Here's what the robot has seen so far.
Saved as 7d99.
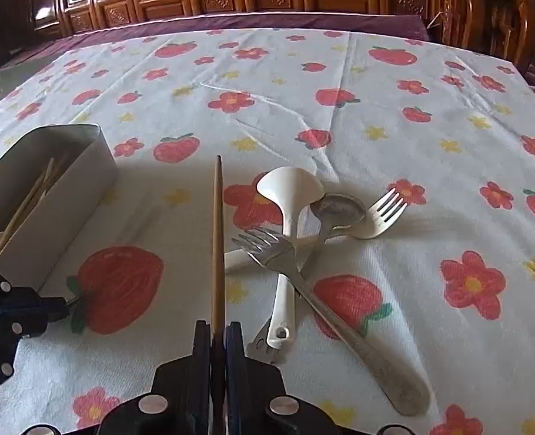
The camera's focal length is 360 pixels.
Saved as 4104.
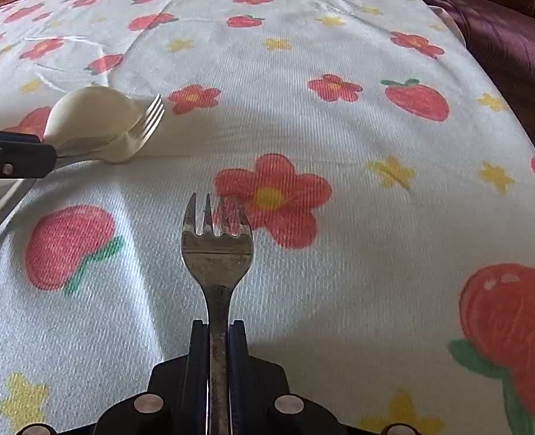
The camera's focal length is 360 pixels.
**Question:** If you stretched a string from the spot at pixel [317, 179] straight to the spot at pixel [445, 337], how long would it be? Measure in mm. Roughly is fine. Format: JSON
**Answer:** {"result_mm": 95}

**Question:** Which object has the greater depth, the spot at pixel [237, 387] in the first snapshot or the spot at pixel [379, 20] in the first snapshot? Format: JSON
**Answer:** {"result": "spot at pixel [379, 20] in the first snapshot"}

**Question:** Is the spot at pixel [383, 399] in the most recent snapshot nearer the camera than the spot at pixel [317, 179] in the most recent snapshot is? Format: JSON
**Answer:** {"result": true}

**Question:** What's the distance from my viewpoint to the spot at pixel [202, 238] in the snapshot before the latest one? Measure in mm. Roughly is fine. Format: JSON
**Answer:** {"result_mm": 275}

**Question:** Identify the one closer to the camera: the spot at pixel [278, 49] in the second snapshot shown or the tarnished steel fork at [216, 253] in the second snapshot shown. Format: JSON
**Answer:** {"result": "tarnished steel fork at [216, 253] in the second snapshot shown"}

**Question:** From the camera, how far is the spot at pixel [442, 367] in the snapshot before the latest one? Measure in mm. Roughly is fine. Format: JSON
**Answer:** {"result_mm": 189}

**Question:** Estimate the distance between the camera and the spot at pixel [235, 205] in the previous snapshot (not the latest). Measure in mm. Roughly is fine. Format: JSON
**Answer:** {"result_mm": 298}

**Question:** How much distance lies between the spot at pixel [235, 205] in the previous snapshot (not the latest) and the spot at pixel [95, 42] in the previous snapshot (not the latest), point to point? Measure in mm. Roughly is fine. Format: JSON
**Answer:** {"result_mm": 1286}

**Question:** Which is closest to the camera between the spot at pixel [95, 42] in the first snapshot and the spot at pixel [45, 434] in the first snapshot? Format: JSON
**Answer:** {"result": "spot at pixel [45, 434] in the first snapshot"}

